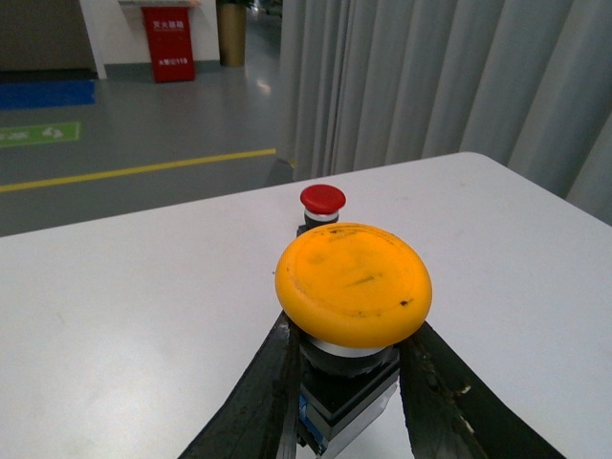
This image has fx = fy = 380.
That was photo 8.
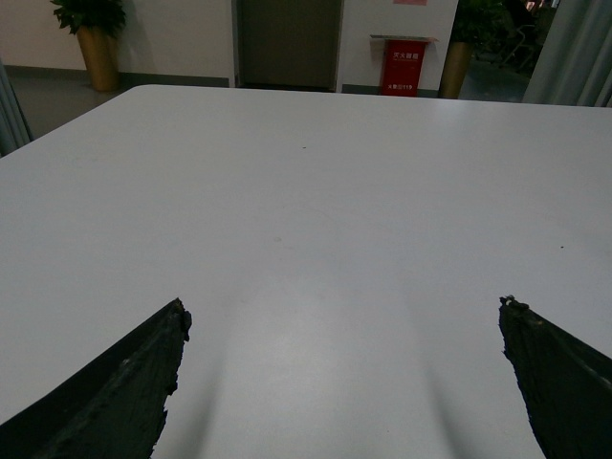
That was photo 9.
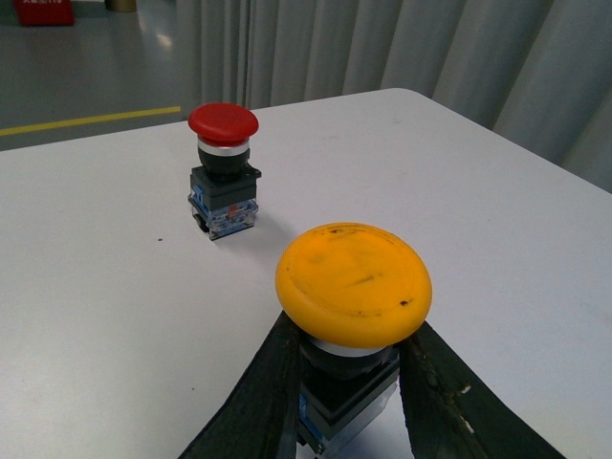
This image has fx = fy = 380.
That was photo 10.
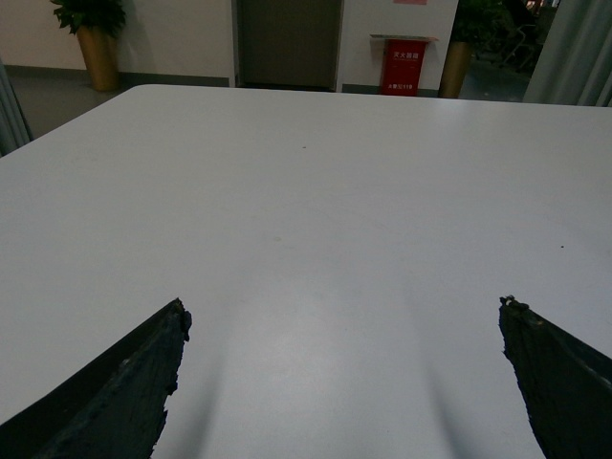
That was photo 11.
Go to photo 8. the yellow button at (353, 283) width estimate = 3.6 cm
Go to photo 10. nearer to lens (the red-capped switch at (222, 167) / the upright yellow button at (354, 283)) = the upright yellow button
